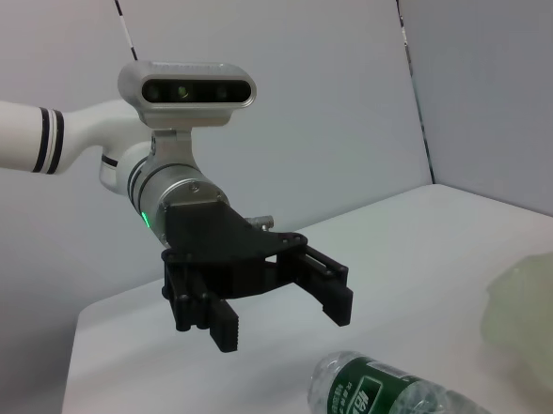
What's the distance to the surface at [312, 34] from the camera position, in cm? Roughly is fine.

The camera is separated from the surface at [312, 34] by 86 cm.

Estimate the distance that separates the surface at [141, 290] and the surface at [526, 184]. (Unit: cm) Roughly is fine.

From the surface at [141, 290] to the surface at [526, 184] it is 54 cm.

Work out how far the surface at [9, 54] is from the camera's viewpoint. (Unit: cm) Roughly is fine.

From where the picture was taken, the surface at [9, 54] is about 77 cm away.

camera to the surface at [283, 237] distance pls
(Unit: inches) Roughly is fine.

The surface at [283, 237] is at a depth of 14 in.

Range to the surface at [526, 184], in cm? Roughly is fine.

Along the camera's viewing axis, the surface at [526, 184] is 73 cm out.

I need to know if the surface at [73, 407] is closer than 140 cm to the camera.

yes

